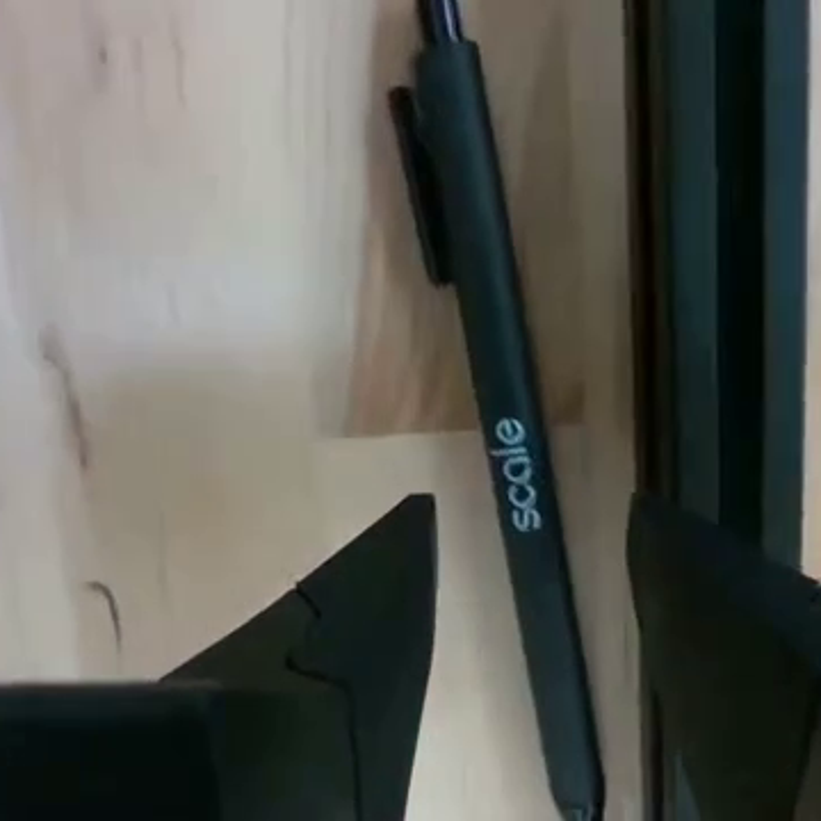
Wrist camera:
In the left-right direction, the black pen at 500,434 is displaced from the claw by seven millimetres left.
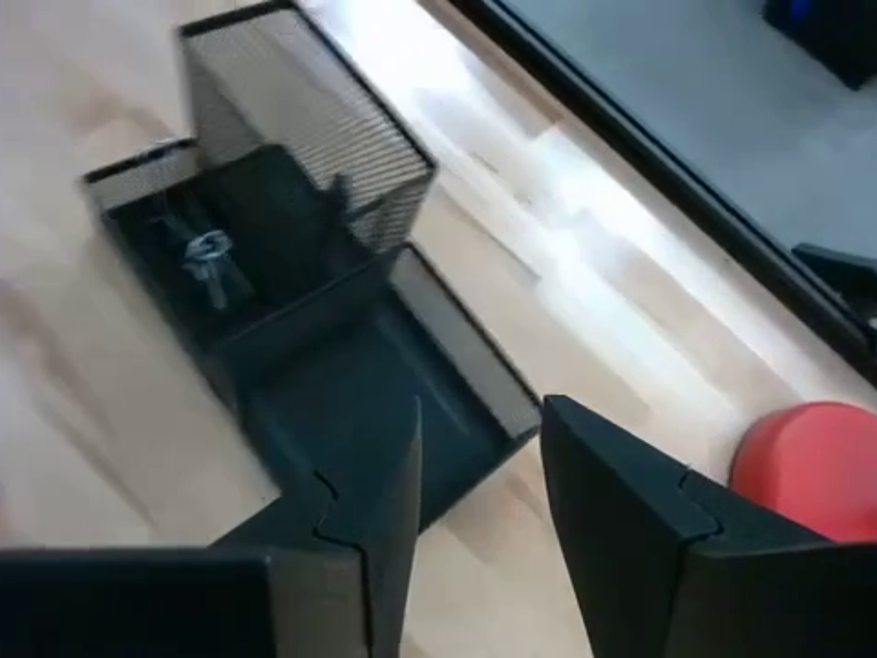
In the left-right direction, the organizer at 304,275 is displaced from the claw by seventy-seven millimetres left.
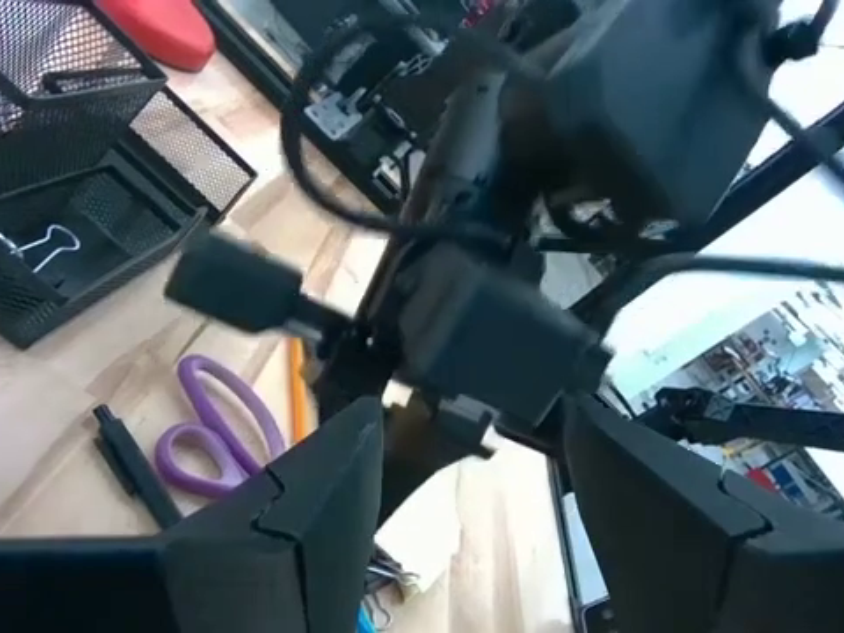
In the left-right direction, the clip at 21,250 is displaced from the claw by two hundred three millimetres left.
